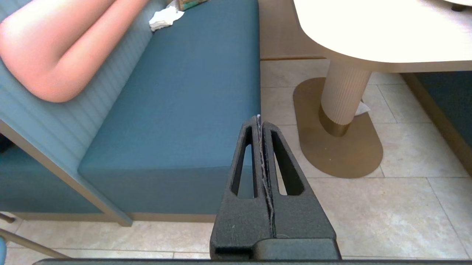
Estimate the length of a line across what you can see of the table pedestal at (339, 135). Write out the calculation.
Actual span ≈ 47.9 cm
Endpoints: (329, 68), (346, 177)
Apparent span = √((346 - 329)² + (177 - 68)²) = 110 px
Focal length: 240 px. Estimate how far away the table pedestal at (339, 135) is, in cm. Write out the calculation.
Depth = focal length · actual span / apparent span = 240 · 47.9 / 110 = 104.5 cm
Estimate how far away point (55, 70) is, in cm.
53.8
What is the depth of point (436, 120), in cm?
116.3
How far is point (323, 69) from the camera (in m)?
1.518
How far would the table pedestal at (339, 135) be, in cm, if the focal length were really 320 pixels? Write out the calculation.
Depth = focal length · actual span / apparent span = 320 · 47.9 / 110 = 139.3 cm
